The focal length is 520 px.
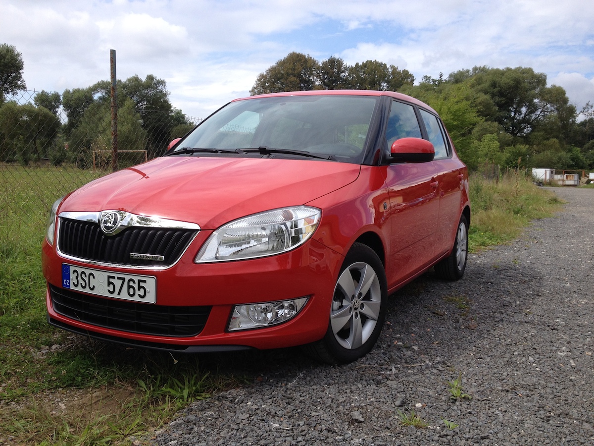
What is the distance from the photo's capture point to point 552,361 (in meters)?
3.25

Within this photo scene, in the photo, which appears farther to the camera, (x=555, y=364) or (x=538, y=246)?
(x=538, y=246)

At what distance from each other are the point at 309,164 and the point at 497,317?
2.16 m

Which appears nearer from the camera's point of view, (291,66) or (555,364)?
(555,364)

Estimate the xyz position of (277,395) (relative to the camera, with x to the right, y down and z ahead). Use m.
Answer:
(-0.10, 0.86, 2.61)

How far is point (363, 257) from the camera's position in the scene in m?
2.97

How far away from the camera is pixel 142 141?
9.12 meters

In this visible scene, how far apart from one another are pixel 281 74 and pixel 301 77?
7.00 feet

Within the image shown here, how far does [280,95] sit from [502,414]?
9.16ft

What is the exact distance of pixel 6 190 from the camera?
583cm

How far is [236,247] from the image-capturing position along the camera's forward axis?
97.0 inches

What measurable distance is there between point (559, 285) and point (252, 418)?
4.10 m

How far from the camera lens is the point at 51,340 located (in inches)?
130

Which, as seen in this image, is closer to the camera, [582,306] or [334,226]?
[334,226]

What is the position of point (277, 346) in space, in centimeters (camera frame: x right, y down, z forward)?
(-10, 63, 264)

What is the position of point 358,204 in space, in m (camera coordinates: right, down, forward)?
(0.35, -0.10, 2.96)

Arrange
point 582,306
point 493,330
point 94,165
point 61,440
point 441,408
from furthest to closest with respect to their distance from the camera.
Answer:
1. point 94,165
2. point 582,306
3. point 493,330
4. point 441,408
5. point 61,440

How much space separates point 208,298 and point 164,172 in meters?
1.04

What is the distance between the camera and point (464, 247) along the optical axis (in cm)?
554

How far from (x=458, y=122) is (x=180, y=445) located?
48.6ft

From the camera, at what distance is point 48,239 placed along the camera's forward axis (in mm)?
2992

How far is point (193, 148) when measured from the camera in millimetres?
3779

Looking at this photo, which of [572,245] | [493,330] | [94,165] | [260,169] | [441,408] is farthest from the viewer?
[572,245]
